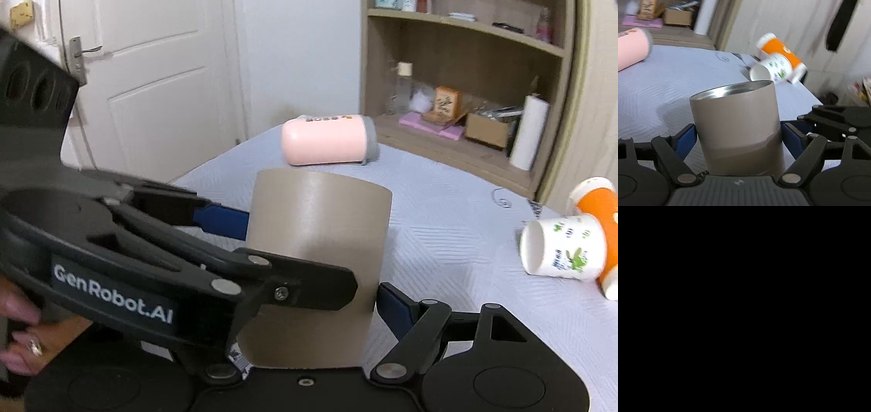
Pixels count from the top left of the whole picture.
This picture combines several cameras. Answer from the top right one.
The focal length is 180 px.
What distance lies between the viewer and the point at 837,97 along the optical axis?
1279 millimetres

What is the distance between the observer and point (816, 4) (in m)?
0.685

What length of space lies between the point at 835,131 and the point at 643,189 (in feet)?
0.494

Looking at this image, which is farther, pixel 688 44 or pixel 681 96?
pixel 688 44

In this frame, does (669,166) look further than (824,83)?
No

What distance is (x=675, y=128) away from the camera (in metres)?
0.209

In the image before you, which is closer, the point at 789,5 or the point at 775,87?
the point at 775,87

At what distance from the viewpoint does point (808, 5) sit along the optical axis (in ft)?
2.209

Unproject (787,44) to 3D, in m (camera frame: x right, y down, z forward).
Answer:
(0.204, -0.268, 0.788)

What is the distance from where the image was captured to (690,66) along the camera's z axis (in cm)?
33.0

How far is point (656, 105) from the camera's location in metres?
0.223

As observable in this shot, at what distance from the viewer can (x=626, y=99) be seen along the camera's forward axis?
205mm

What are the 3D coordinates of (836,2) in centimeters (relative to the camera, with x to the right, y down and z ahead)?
(48.1, -49.7, 71.8)

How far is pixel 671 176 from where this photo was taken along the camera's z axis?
0.060 m

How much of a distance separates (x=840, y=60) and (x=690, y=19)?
1.024 meters

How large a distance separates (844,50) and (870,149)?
1.239m

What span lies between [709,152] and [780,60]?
0.961 ft
